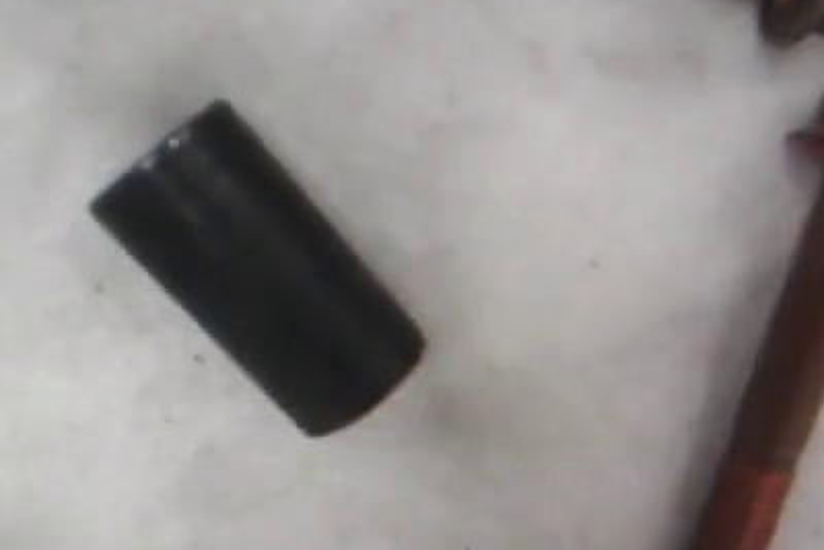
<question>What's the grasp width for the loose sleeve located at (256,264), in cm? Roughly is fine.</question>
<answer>Around 2 centimeters.</answer>
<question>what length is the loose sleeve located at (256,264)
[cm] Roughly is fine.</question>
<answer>Around 4 centimeters.</answer>
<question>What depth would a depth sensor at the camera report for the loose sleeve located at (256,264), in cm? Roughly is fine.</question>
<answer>Around 11 centimeters.</answer>
